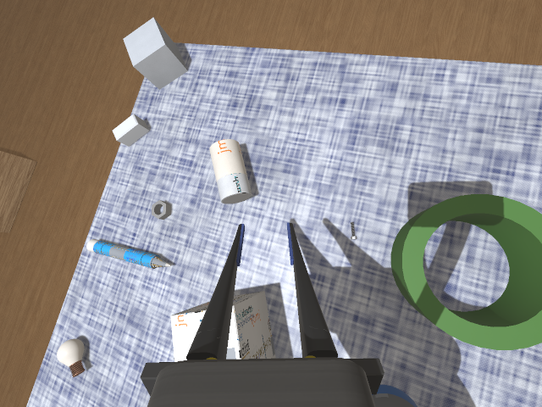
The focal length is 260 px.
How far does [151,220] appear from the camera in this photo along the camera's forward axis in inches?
12.42

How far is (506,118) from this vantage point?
9.26 inches

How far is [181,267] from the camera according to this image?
293 millimetres

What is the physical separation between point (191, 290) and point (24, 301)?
197.1 cm

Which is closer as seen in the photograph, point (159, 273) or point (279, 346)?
point (279, 346)

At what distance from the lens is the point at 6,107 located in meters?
1.960

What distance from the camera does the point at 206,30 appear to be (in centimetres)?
158.3

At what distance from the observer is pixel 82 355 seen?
0.982 ft

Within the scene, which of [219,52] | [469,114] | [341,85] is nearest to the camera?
[469,114]

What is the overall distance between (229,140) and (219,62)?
0.128 metres

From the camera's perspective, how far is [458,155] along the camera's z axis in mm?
240

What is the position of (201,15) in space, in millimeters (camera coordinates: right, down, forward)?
(-425, -1156, 1612)

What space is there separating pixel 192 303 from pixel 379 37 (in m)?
1.494

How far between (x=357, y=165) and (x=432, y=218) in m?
0.090

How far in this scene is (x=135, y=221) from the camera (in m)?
0.321

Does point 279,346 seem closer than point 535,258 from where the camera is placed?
No

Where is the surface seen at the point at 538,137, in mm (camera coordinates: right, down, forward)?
(231, -57, 226)
